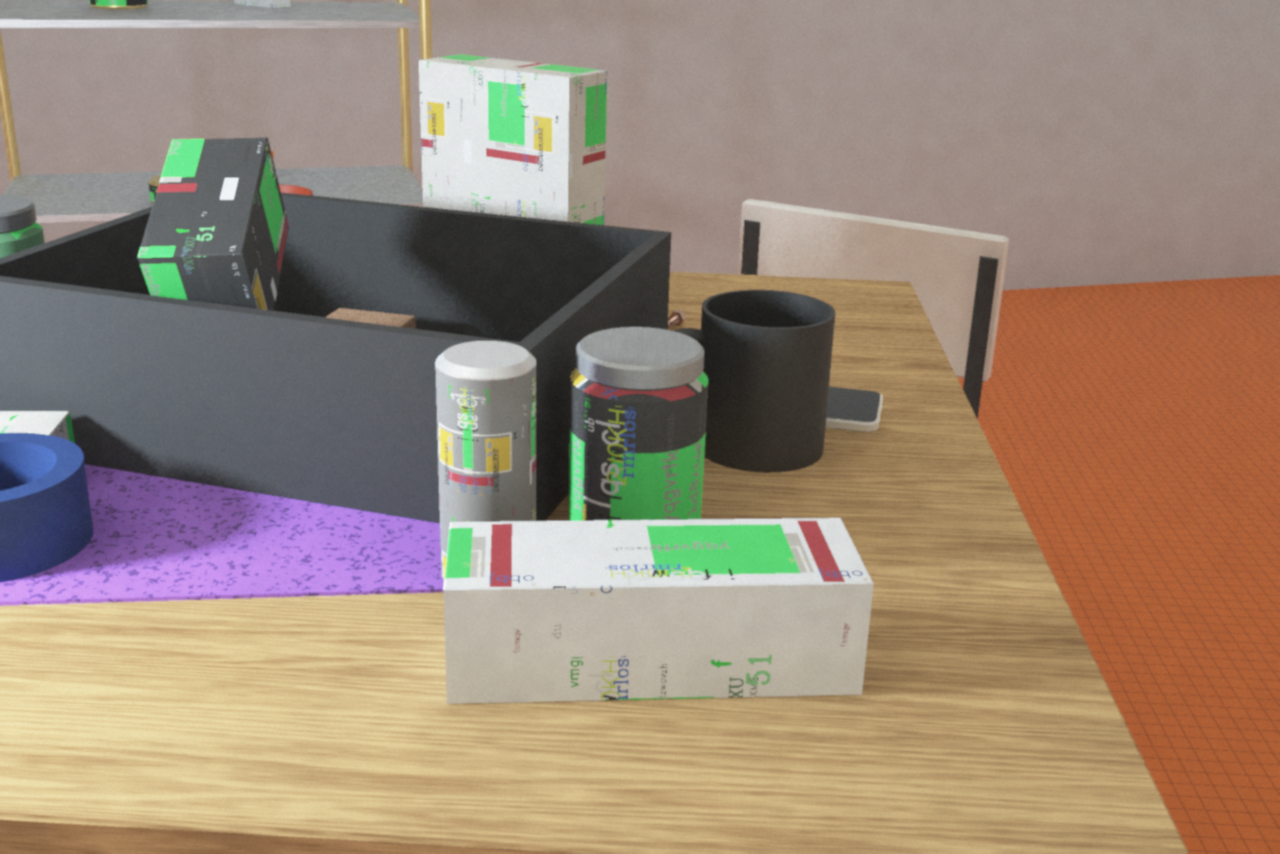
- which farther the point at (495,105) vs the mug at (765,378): the point at (495,105)
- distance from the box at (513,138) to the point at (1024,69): 3.68 m
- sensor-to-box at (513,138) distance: 1.23 m
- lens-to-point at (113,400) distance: 0.87 m
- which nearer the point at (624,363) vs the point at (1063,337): the point at (624,363)
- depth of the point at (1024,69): 4.51 m
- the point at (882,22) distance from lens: 4.32 m
